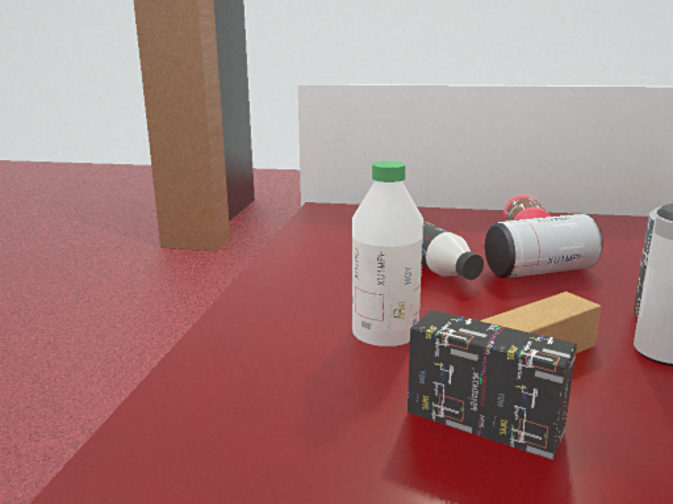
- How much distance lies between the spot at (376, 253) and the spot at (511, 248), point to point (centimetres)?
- 21.8 cm
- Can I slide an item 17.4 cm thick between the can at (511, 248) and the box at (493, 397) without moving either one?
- yes
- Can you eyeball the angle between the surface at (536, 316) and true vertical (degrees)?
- 90 deg
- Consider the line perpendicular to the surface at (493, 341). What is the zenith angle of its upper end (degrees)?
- 2 deg
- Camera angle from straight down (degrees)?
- 70 deg
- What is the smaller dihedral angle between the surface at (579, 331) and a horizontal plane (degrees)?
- 90 deg
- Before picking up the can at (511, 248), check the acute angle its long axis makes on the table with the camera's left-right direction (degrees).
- 16 deg
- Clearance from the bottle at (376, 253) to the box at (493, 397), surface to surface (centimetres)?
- 7.8 cm
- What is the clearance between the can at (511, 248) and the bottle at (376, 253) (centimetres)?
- 15.1 cm
